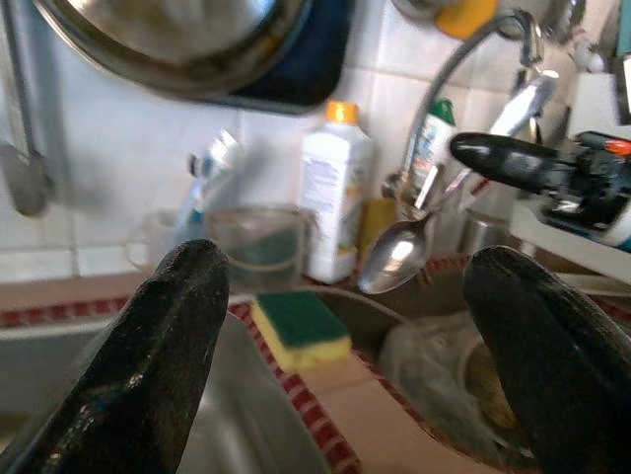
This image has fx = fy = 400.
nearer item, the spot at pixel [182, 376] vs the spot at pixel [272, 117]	the spot at pixel [182, 376]
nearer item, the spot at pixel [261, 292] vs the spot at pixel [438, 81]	the spot at pixel [261, 292]
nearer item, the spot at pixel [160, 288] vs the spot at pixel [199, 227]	the spot at pixel [160, 288]
